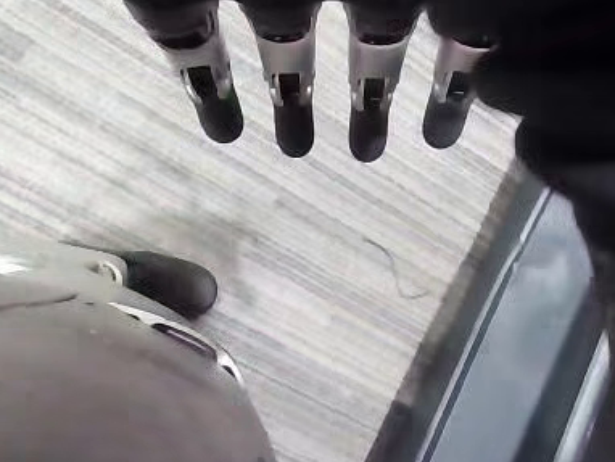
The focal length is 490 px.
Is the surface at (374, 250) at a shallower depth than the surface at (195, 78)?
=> No.
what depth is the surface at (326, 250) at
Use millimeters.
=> 621 millimetres.
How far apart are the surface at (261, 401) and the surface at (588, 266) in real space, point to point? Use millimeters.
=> 415 millimetres.
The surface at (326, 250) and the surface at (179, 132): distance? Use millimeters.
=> 223 millimetres.
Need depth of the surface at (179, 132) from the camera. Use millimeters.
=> 610 millimetres.
